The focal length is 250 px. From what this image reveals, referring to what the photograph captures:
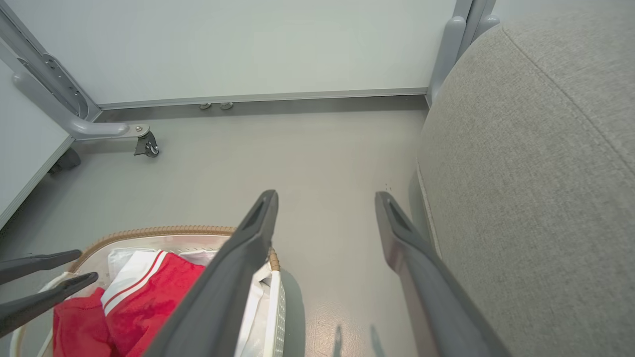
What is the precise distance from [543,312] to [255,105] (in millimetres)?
746

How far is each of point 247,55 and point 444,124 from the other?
1.510ft

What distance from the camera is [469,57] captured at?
0.908 ft

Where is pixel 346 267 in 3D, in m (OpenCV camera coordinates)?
(0.052, 0.158, 0.427)

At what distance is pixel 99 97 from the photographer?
0.667 m

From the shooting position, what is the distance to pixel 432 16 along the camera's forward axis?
47.1cm

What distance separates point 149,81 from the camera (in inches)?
24.33

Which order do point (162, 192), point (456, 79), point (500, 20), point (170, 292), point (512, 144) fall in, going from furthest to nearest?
point (162, 192) > point (500, 20) > point (170, 292) > point (456, 79) > point (512, 144)

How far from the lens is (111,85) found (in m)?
0.634

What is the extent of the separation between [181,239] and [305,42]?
0.456 meters

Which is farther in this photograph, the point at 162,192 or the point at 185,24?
the point at 162,192

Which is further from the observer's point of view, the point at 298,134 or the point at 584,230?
the point at 298,134

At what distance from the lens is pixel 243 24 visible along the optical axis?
502 millimetres

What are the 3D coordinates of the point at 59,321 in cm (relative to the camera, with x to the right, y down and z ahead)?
(-31.0, 17.3, 27.4)

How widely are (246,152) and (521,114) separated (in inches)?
21.68

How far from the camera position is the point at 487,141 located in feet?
0.716

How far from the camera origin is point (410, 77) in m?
0.573

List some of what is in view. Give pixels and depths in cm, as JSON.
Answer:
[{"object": "caster wheel", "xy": [148, 145], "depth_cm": 61.1}, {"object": "seat", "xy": [536, 174], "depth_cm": 17.0}, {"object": "wall", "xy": [247, 44], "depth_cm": 53.6}, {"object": "basket", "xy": [148, 232], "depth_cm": 33.6}, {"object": "clothing", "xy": [144, 292], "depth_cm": 31.4}]
